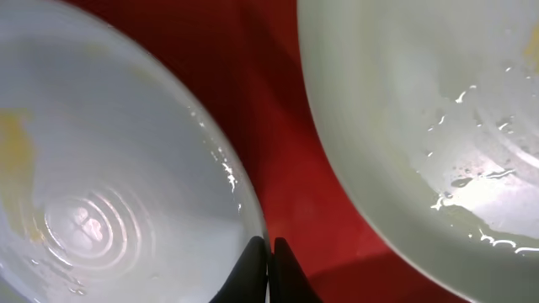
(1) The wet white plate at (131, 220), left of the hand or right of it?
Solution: left
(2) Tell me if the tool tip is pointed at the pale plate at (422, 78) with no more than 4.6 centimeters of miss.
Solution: no
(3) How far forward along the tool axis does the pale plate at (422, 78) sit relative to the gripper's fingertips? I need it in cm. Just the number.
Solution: 1.2
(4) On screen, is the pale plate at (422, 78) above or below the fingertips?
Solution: above
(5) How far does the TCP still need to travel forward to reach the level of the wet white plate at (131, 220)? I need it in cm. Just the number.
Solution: 2.5
